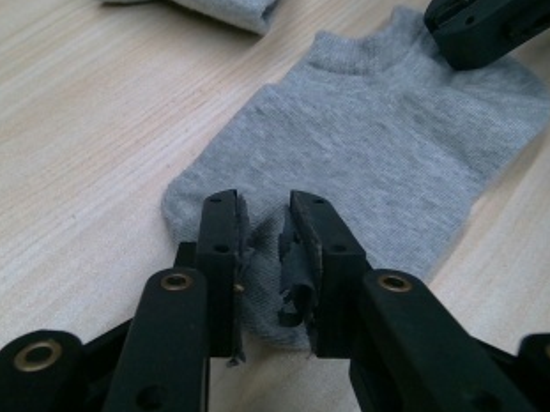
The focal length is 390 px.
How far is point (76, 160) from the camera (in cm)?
13.0
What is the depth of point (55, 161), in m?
0.130
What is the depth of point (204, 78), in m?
0.149
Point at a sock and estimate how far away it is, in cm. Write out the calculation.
Location: (384, 131)
Edge pixels: (266, 85), (442, 251)
Size in the image = √((442 − 266)² + (251 − 85)²) = 242 px
Real size ≈ 7.7 cm
Depth = focal length × real size / size in the image = 390 × 7.7 / 242 = 12.4 cm
